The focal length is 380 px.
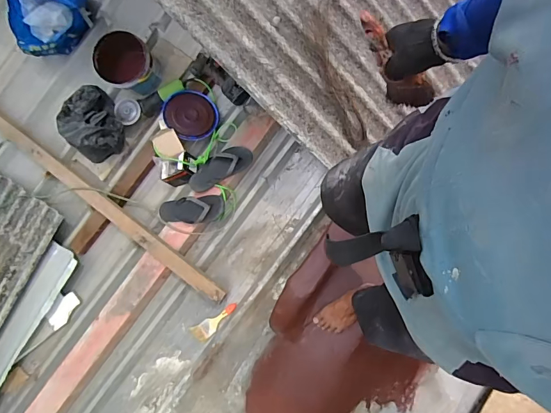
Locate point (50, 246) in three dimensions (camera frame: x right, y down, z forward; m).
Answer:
(-0.940, 0.168, 1.670)

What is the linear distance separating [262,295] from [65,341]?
0.896m

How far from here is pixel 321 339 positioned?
1.270m

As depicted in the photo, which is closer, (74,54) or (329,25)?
(329,25)

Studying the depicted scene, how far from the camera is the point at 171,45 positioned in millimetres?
1720

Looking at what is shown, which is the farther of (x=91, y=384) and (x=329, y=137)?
(x=91, y=384)

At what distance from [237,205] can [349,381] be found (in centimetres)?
77.1

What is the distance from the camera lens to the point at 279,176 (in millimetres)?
1556

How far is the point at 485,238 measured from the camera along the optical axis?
0.744 ft

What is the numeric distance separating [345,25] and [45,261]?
1.496m

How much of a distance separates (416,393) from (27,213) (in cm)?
164.7

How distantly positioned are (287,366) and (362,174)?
972mm

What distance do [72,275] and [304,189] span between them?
3.410 ft

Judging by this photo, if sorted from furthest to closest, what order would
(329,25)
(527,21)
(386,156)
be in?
1. (329,25)
2. (386,156)
3. (527,21)

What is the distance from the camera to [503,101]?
0.196 metres

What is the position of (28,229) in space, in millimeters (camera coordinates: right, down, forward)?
(-1034, 95, 1675)

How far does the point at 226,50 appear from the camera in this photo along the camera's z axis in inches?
40.24

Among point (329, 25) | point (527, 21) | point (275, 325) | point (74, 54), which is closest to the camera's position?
point (527, 21)

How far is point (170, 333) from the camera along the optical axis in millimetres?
1605

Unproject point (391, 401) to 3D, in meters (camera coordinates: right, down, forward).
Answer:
(0.279, 0.466, 0.900)

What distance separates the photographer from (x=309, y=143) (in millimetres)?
1105

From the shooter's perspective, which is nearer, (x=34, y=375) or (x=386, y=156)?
(x=386, y=156)

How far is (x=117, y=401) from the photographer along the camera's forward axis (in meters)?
1.622
